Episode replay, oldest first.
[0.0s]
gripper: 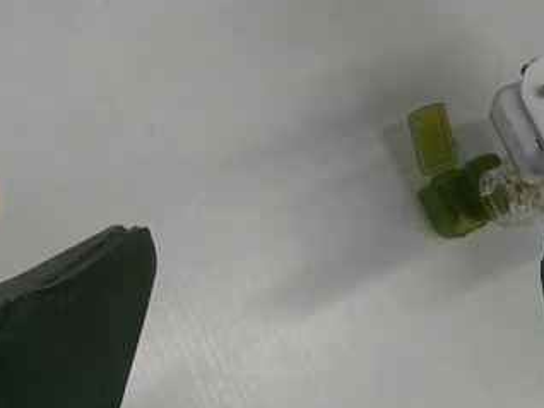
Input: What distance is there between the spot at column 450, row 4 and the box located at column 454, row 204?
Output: Approximately 167 mm.
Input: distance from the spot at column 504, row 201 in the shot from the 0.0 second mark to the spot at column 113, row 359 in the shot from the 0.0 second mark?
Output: Approximately 312 mm.
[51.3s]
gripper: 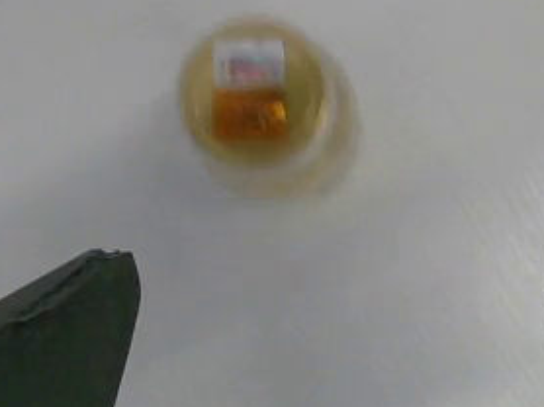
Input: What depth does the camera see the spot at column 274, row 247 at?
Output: Approximately 284 mm.
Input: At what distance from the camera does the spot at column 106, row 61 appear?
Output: Approximately 297 mm.
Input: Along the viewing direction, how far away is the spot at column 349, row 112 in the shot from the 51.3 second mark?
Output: Approximately 281 mm.
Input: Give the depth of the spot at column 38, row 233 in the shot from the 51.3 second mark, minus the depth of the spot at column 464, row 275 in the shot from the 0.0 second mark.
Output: -121 mm.
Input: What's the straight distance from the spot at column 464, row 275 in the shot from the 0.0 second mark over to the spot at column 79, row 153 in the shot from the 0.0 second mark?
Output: Approximately 241 mm.
